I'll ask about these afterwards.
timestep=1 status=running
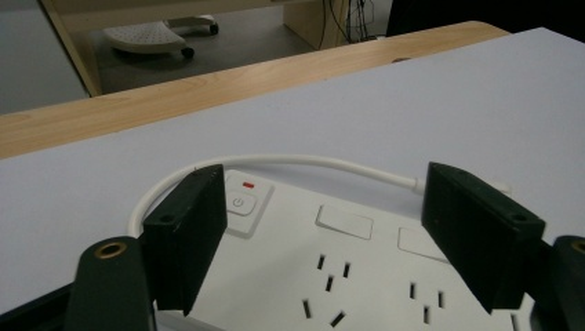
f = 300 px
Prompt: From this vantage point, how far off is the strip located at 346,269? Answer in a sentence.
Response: Relative to the camera, the strip located at 346,269 sits at a depth of 14.5 centimetres.

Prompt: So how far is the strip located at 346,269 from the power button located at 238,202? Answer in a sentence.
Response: The distance separating the strip located at 346,269 and the power button located at 238,202 is roughly 6.7 centimetres.

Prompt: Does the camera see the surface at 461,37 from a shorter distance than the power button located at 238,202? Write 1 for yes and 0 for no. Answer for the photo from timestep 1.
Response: 0

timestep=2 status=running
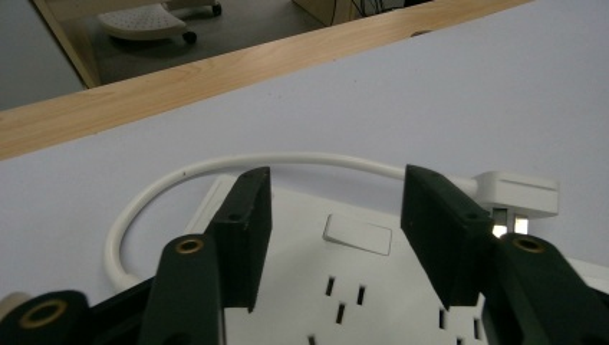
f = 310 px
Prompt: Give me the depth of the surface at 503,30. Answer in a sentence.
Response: The distance from the camera to the surface at 503,30 is 32.8 centimetres.

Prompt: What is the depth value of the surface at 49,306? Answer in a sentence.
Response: Looking through the camera, the surface at 49,306 is about 5.3 centimetres away.

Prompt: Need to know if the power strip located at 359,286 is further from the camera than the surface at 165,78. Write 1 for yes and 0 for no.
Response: 0

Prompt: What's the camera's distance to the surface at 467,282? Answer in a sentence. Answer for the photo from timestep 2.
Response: The depth at the surface at 467,282 is 7.1 centimetres.

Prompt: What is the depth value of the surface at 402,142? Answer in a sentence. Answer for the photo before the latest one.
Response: The distance from the camera to the surface at 402,142 comes out to 25.1 centimetres.

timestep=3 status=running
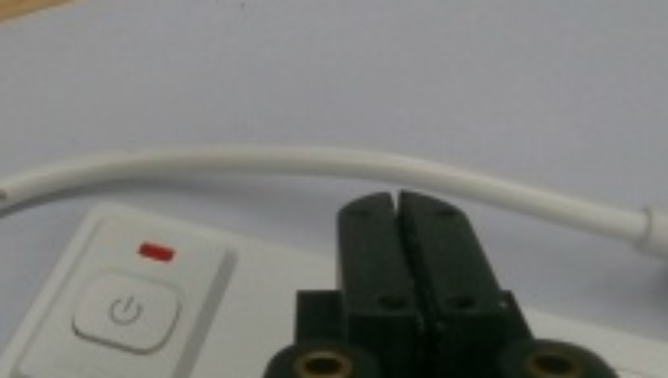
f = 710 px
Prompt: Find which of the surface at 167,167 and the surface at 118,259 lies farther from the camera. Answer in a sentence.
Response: Out of the surface at 167,167 and the surface at 118,259, the one further from the camera is the surface at 167,167.

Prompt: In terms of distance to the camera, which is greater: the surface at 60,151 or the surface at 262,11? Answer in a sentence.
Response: Of the two, the surface at 60,151 and the surface at 262,11, the farther is the surface at 262,11.

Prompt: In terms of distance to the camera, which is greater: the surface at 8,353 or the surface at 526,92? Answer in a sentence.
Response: Of the surface at 8,353 and the surface at 526,92, the more distant from the viewpoint is the surface at 526,92.

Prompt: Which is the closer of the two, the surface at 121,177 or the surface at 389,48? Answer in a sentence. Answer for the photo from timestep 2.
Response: Of the surface at 121,177 and the surface at 389,48, the camera is closer to the surface at 121,177.

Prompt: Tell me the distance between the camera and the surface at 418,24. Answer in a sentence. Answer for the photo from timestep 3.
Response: The distance from the camera to the surface at 418,24 comes out to 23.1 centimetres.

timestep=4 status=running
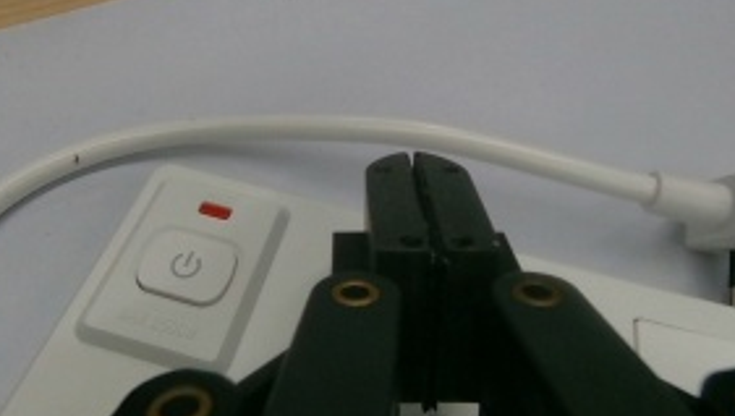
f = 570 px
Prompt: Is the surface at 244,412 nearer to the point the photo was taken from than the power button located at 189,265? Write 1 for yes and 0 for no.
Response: 1

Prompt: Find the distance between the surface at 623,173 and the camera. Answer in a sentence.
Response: In this image, the depth of the surface at 623,173 is roughly 13.9 centimetres.

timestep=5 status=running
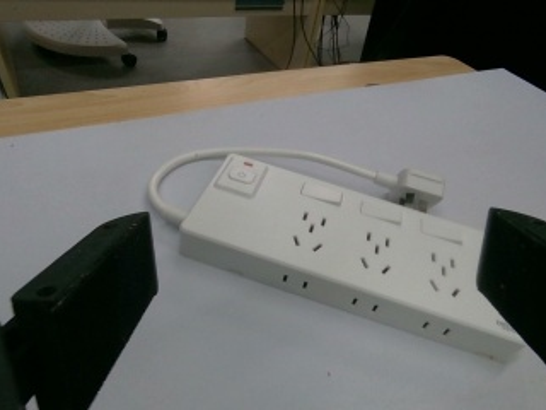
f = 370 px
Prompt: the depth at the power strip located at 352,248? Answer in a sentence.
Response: The estimated depth of the power strip located at 352,248 from the camera is 23.5 centimetres.

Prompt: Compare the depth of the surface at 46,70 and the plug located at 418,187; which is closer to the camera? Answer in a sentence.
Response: Looking at the surface at 46,70 and the plug located at 418,187, what sits nearer the lens is the plug located at 418,187.

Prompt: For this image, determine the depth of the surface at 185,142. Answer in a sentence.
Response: From where the picture was taken, the surface at 185,142 is about 32.6 centimetres away.

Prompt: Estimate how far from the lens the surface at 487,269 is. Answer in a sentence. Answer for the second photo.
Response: In camera coordinates, the surface at 487,269 has a depth of 7.0 centimetres.

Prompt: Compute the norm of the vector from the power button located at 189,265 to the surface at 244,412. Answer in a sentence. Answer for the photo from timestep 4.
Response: The segment joining the power button located at 189,265 and the surface at 244,412 has a length of 5.5 centimetres.

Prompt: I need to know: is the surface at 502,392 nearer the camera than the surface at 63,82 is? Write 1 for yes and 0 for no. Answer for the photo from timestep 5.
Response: 1

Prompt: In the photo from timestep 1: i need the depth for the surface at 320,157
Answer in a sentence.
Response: Seen from the camera, the surface at 320,157 lies at a depth of 20.0 centimetres.

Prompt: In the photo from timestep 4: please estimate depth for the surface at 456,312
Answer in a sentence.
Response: The surface at 456,312 has a depth from the camera of 7.8 centimetres.

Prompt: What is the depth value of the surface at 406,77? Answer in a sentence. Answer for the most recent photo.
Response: Along the camera's viewing axis, the surface at 406,77 is 55.8 centimetres out.

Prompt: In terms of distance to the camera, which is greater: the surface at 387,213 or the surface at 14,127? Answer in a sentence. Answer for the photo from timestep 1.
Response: When the surface at 387,213 and the surface at 14,127 are compared by camera distance, the farther is the surface at 14,127.

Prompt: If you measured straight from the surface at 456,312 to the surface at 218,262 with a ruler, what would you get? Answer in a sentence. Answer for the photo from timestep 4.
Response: The direct distance between the surface at 456,312 and the surface at 218,262 works out to 5.2 centimetres.

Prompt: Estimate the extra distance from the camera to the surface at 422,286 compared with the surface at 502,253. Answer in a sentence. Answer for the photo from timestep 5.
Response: The surface at 422,286 sits deeper in the scene than the surface at 502,253, by 13.6 centimetres.

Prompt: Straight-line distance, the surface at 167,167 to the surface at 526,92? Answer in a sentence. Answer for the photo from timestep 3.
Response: Taking depth into account, the surface at 167,167 and the surface at 526,92 are 11.0 centimetres apart.

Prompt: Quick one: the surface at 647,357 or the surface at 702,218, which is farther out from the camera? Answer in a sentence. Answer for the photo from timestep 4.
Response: Of the pair the surface at 702,218 and the surface at 647,357, the one farther out is the surface at 702,218.

